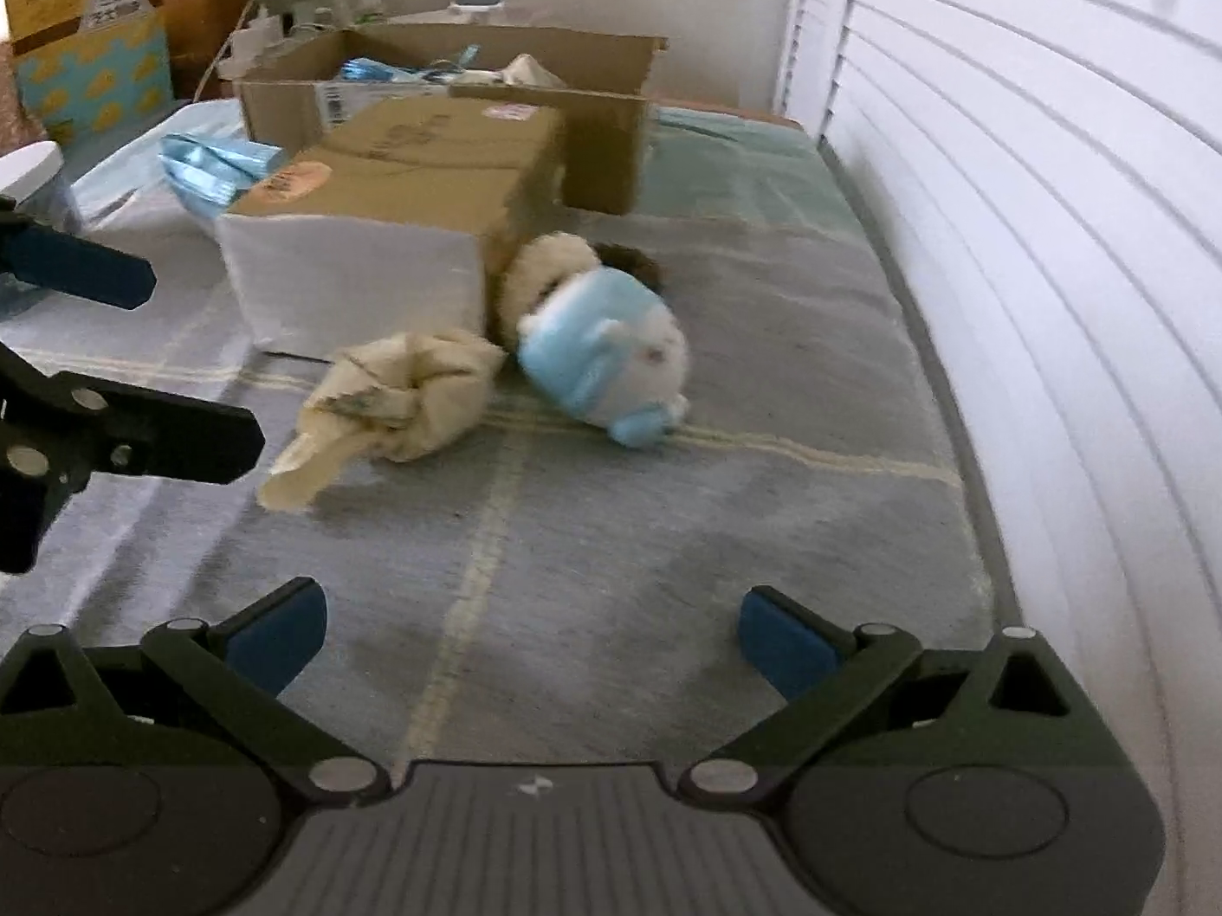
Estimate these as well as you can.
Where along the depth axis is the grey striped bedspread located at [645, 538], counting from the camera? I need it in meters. 0.170 meters
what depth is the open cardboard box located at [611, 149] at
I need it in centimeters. 27.5 centimeters
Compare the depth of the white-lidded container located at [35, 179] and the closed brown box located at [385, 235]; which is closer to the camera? the closed brown box
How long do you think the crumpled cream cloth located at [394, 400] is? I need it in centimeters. 7.0 centimeters
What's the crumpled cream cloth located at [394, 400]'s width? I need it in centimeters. 3.6 centimeters
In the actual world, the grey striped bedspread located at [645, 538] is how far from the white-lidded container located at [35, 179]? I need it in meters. 0.340 meters
